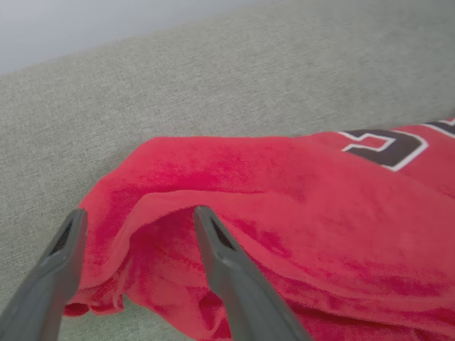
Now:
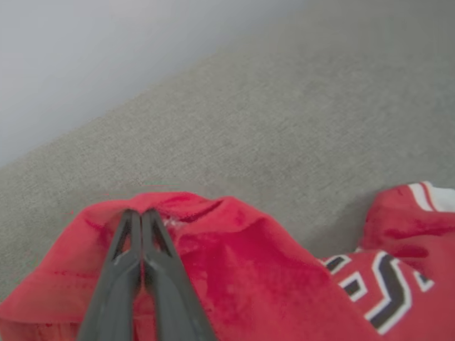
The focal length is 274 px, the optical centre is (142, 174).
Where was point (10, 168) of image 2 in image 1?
[87, 48]
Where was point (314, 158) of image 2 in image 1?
[391, 92]
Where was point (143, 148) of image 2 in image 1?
[224, 52]
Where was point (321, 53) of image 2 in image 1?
[404, 9]
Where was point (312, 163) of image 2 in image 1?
[389, 95]
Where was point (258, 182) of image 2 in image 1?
[336, 100]
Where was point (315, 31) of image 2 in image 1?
out of view
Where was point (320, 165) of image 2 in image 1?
[396, 98]
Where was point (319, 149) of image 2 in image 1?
[396, 85]
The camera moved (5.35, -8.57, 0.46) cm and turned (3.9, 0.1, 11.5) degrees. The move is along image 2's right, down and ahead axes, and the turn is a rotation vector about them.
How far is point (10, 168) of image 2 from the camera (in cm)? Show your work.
Same point in image 1: (87, 48)
Lens distortion: small
Corrected for the turn = (87, 48) rotated by (-3.9, -0.1, -11.5) degrees = (66, 83)
Disparity in y = 83 - 168 = -85 px
Pixels from centre = 83 - 174 = -91 px
Depth = (focal length · move down - pixels from centre · move ahead) / disparity = (274 · (-8.57) - (-91) · 0.46) / (-85) = (-2348.18 - (-41.86)) / (-85) = -2306.32 / (-85) = 27.1 cm
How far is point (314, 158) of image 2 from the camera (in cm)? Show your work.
Same point in image 1: (391, 92)
Lens distortion: too large to triangulate
Estimated depth ≈ 23.2 cm
